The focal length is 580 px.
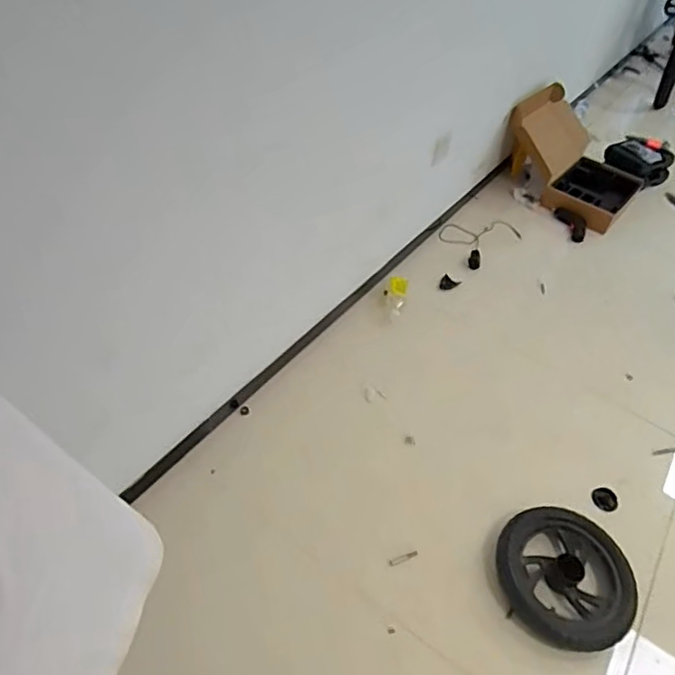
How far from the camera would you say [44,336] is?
0.834 m

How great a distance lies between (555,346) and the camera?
1635 mm

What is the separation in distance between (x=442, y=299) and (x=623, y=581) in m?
0.857

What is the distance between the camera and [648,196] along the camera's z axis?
7.643 ft

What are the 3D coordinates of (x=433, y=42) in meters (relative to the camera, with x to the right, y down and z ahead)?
(0.222, -0.678, 1.308)

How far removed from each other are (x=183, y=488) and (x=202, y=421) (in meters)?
0.142

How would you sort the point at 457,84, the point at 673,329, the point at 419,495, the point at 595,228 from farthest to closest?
the point at 595,228 → the point at 673,329 → the point at 457,84 → the point at 419,495

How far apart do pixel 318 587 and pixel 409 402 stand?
0.487 m

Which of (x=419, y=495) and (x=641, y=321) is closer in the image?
(x=419, y=495)

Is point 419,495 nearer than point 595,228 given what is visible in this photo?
Yes

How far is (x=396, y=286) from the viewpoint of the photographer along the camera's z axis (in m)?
1.668

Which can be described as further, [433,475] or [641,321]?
[641,321]

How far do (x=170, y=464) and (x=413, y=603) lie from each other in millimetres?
553

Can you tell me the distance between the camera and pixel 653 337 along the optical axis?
169.0 centimetres

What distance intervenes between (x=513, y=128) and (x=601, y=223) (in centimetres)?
47.2

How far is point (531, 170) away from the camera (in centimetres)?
228.1

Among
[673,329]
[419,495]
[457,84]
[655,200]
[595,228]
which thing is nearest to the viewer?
[419,495]

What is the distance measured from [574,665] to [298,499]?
0.592m

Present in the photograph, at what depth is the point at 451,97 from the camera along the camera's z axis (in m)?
1.488

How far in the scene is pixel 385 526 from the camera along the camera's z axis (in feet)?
3.933

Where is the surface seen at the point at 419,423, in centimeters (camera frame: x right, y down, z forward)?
(19.7, 20.5, 139.0)

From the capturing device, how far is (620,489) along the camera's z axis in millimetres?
1326

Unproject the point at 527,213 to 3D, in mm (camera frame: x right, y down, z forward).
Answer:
(707, -464, 2131)
